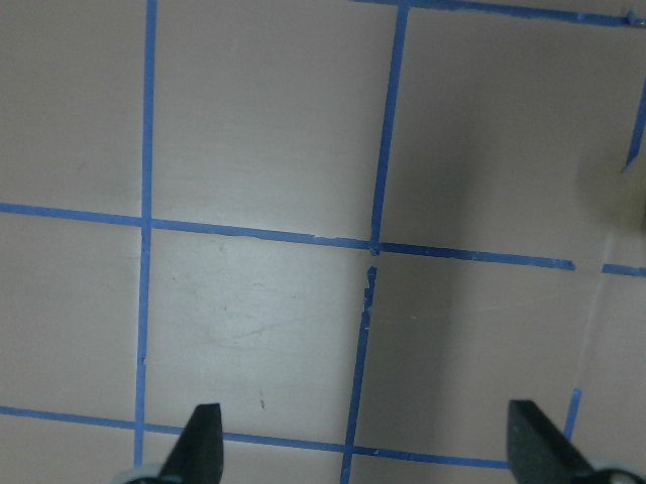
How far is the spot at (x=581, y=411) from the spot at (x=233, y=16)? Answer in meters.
0.554 m
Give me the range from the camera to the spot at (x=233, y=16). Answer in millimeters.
450 mm
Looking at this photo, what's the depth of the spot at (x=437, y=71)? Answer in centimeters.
45.4 cm
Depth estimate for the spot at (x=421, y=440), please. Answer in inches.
20.9 in
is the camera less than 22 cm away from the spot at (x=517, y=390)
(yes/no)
No
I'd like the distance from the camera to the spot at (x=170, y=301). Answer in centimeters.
50.8 cm
